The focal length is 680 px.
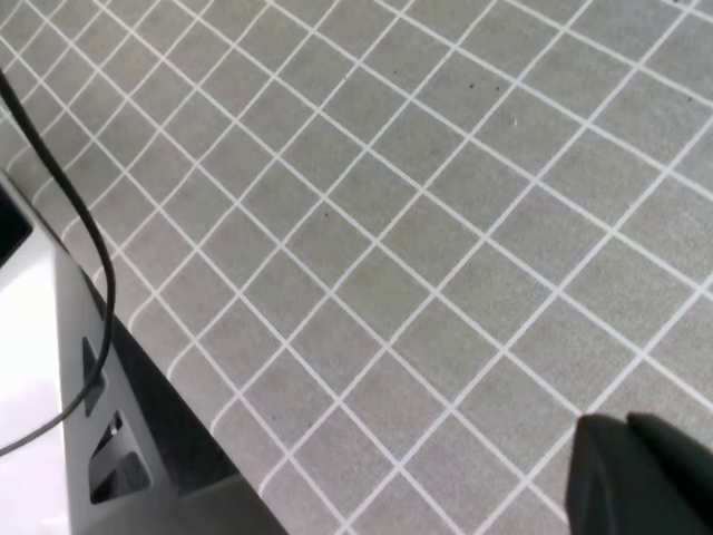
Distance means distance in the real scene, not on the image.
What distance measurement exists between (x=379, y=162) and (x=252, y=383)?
14.2cm

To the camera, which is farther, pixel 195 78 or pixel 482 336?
pixel 195 78

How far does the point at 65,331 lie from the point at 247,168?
162mm

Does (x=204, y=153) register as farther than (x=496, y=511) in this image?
Yes

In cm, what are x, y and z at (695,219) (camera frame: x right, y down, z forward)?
(16.1, -3.1, 31.4)

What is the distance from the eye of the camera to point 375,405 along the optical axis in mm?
341

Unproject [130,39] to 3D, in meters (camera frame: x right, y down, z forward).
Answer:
(-0.153, -0.177, 0.489)

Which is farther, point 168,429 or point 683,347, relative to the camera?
point 168,429

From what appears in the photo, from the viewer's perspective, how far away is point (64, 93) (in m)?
0.500

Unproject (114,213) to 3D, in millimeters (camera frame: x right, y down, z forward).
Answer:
(-150, -48, 444)

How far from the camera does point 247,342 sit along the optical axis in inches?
14.85

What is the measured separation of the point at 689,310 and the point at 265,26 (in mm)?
304

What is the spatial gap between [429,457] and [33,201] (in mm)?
333

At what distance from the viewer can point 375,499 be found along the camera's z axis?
1.073 ft

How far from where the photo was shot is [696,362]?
0.297 meters

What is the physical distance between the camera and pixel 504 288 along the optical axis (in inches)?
13.19

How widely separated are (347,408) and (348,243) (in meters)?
0.090

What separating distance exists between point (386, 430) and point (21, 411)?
0.242 metres

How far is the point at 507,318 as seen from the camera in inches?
13.00

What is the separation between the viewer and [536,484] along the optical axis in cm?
30.5

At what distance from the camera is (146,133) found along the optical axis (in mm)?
454
